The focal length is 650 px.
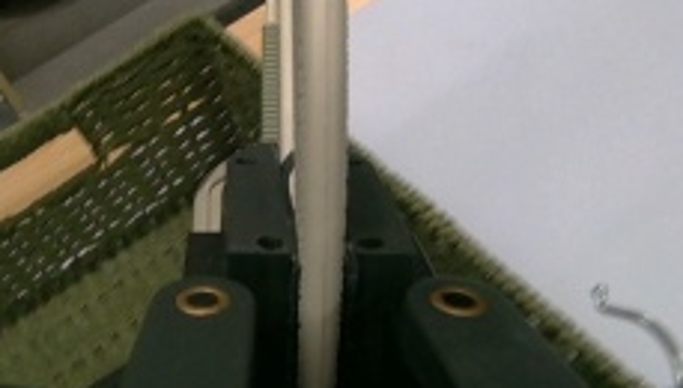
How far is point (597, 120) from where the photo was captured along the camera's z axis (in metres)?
0.418

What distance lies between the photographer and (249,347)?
0.207ft

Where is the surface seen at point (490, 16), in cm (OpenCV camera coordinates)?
(10.6, -13.0, 49.2)

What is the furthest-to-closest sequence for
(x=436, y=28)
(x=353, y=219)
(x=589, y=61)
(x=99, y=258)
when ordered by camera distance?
(x=436, y=28), (x=589, y=61), (x=99, y=258), (x=353, y=219)

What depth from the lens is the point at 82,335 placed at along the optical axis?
363 mm

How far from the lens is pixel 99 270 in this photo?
1.273 ft

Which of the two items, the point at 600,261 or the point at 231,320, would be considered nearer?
the point at 231,320

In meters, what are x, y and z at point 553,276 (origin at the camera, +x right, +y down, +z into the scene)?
(0.106, 0.042, 0.358)

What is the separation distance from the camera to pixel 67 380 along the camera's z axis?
34.6cm

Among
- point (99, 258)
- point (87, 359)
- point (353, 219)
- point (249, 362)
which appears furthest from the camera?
point (99, 258)

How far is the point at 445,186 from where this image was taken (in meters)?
0.402

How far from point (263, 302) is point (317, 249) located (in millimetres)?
11

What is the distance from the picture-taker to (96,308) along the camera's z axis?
37.3 centimetres

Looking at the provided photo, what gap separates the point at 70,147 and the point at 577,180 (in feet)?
1.165

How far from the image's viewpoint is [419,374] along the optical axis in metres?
0.068

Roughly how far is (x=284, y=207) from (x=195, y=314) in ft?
0.084

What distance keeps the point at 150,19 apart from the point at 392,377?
1693 mm

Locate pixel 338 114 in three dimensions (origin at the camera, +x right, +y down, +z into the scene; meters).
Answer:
(-0.001, -0.008, 0.069)

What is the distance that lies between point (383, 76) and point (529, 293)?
0.269 meters

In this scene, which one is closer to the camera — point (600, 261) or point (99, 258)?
point (600, 261)

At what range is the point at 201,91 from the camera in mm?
377

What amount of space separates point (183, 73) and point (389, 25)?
0.197m
